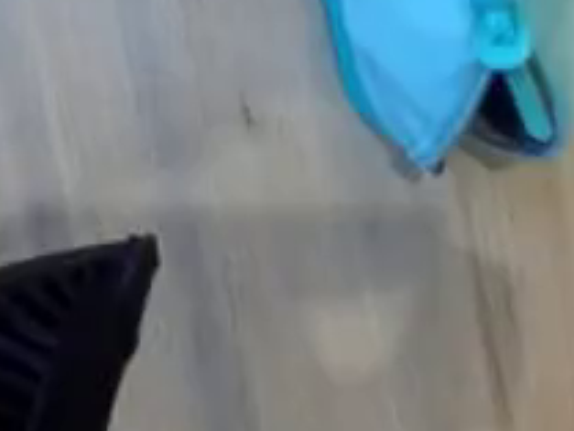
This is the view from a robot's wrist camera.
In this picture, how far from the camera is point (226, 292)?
~39 centimetres
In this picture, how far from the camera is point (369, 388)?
~40 centimetres
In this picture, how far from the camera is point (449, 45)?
~31 centimetres
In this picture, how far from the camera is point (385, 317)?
~40 centimetres
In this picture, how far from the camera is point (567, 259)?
~40 centimetres
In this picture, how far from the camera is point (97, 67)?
~38 centimetres
